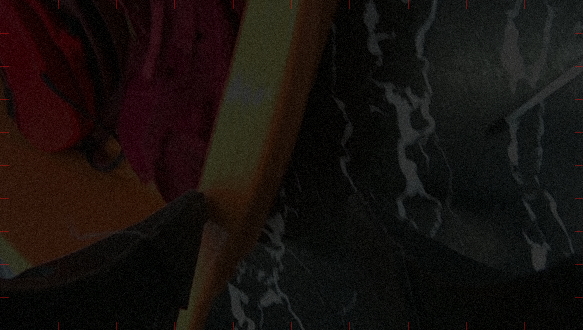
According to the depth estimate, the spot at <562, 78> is 18.0 cm from the camera.
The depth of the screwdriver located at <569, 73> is 17.8 cm.
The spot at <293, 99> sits 13.7 cm from the camera.
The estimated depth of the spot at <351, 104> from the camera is 23.4 cm.
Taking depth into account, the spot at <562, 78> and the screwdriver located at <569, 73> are 0.3 cm apart.
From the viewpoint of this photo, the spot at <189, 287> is 12.4 cm away.
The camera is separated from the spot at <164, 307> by 10.1 cm.
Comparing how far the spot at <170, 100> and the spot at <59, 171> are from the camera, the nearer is the spot at <170, 100>.
